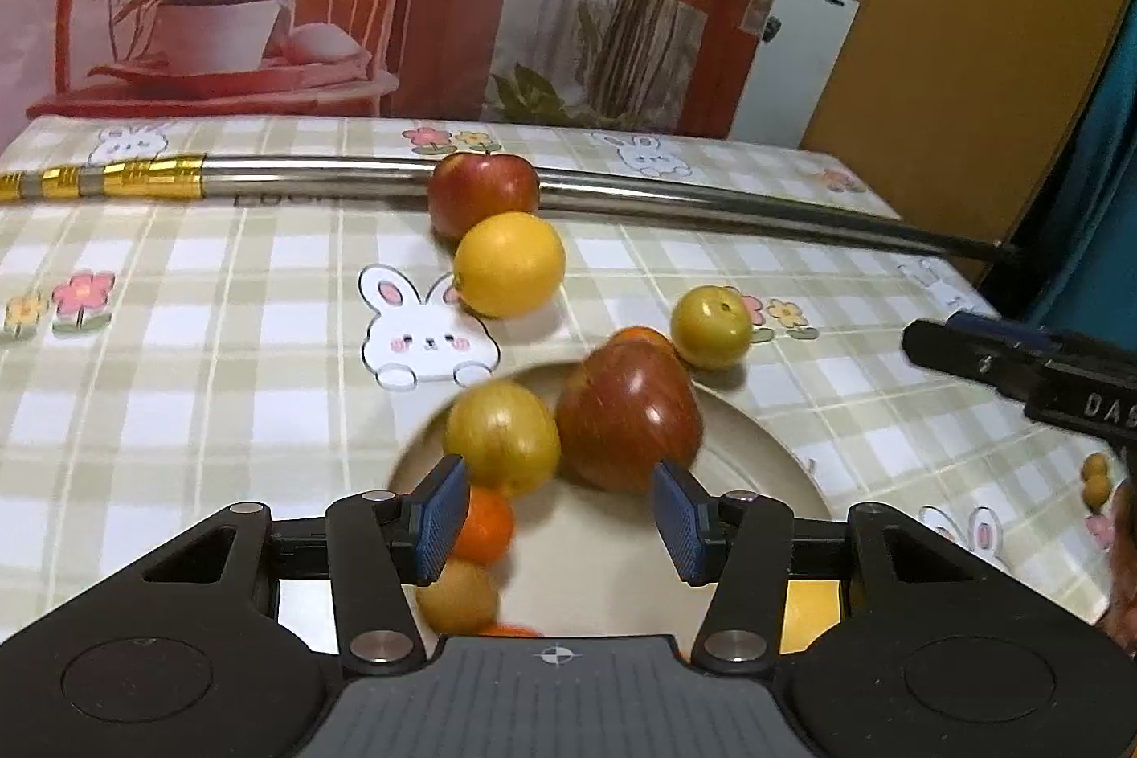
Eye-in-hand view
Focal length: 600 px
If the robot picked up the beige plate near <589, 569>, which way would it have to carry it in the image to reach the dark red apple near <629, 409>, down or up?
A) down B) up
B
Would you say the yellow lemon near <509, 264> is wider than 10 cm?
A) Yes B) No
B
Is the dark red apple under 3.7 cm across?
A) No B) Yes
A
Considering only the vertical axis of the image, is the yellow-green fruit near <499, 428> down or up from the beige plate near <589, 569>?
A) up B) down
A
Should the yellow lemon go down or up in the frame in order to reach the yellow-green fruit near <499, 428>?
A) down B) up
A
